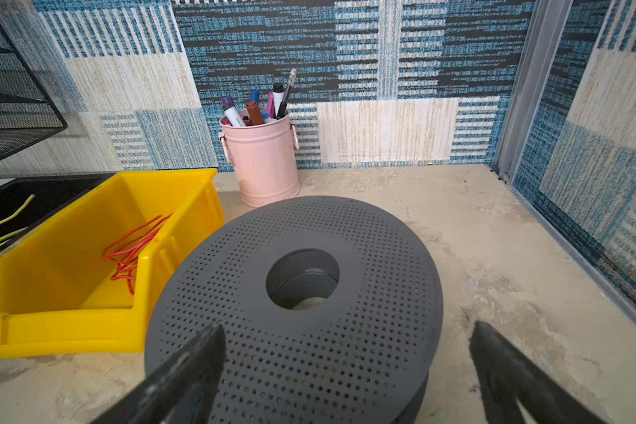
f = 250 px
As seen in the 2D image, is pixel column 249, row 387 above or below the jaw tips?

below

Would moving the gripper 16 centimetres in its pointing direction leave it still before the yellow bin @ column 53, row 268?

no

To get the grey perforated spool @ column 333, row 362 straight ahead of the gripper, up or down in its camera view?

down

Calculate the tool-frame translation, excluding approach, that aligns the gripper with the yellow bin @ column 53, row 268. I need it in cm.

left 25.7 and down 6.5

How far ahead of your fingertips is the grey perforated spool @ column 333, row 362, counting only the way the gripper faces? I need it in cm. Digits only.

3.1

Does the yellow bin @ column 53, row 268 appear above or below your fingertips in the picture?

above

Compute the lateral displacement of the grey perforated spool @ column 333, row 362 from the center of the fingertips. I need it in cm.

left 0.7

